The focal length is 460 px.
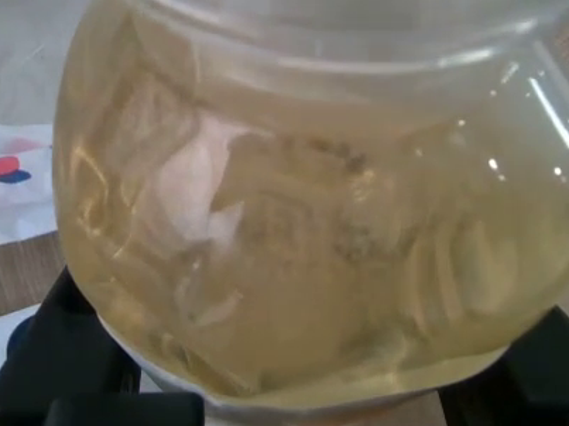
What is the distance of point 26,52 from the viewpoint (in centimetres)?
24.2

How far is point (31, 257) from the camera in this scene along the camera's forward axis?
0.210 metres

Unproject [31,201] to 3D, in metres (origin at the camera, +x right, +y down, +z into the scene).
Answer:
(-0.095, -0.004, 0.163)

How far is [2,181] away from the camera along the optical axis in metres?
0.158

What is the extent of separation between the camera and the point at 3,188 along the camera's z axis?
157mm

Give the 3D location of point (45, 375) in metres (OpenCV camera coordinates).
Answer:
(-0.036, 0.025, 0.066)

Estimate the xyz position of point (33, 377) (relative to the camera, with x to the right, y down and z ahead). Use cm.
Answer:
(-3.8, 2.5, 6.6)

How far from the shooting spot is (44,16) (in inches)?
9.96

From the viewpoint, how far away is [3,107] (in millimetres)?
222

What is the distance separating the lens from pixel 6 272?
20.1cm

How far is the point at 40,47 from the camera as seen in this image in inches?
9.76

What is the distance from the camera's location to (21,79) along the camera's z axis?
234 millimetres
